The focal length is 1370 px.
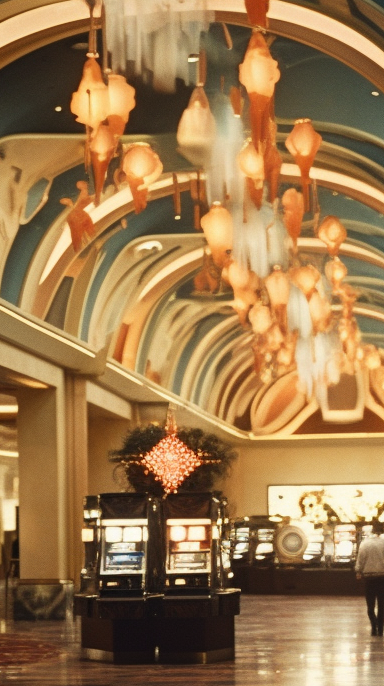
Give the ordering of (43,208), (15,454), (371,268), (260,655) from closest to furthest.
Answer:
(260,655) → (43,208) → (371,268) → (15,454)

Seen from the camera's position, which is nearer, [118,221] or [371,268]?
[118,221]

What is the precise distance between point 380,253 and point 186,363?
7.91 meters

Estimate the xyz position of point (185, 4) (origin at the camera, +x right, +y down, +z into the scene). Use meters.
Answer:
(-0.05, -3.07, 12.96)

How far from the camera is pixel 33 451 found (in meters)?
20.2

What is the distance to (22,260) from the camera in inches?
724

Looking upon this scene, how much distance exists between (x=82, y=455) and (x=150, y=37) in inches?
317

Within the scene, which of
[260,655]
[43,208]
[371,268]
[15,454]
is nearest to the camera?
[260,655]

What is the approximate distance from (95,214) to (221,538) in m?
6.64

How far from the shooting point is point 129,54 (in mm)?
14421

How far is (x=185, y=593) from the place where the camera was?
42.9 ft

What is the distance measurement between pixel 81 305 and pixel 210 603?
9.30 metres

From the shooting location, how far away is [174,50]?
48.2 ft

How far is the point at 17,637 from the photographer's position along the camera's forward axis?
16.4m

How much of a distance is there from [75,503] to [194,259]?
6.55 metres

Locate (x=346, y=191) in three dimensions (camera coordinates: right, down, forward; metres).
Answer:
(2.28, -2.21, 20.53)

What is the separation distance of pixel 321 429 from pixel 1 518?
32.6 feet

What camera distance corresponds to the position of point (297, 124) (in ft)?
34.6

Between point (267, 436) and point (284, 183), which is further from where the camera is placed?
point (267, 436)

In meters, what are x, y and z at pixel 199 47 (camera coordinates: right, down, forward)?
(0.08, -2.91, 14.02)

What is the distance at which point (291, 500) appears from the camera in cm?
4011

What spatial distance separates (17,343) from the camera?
17839 mm
